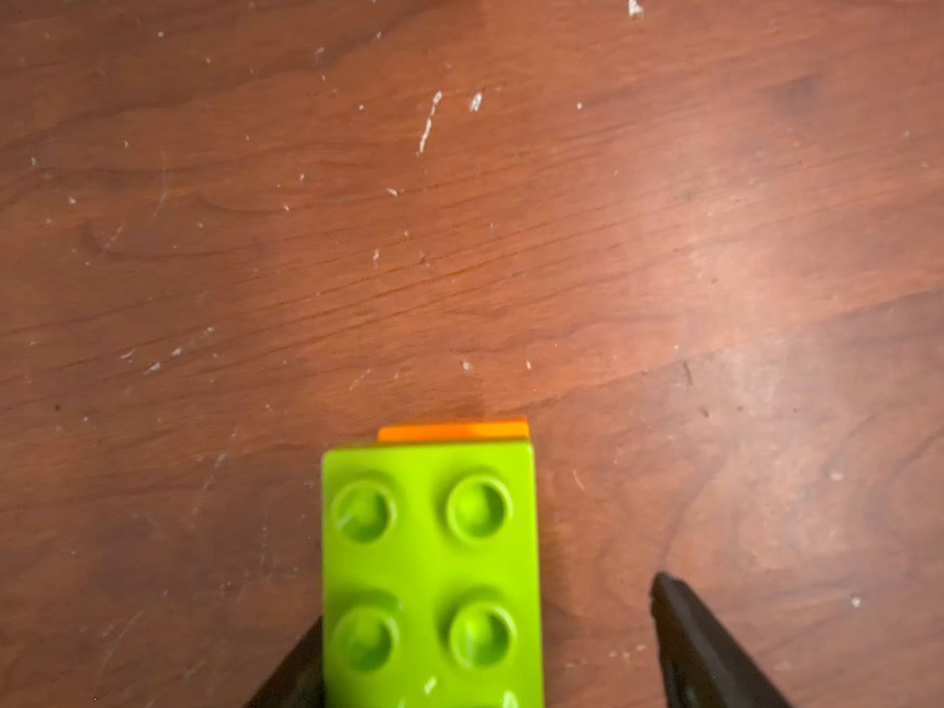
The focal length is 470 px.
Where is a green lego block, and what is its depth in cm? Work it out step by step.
Position in the image: (432, 605)
Opposite edges: (323, 594), (539, 589)
Size in the image = sqrt((539 - 323)^2 + (594 - 589)^2) = 216 px
Physical size ≈ 3.1 cm
Distance = focal length * physical size / size in the image = 470 * 3.1 / 216 = 6.7 cm
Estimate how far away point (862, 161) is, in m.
0.142
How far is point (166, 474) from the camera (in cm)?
13.9
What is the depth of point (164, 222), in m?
0.142
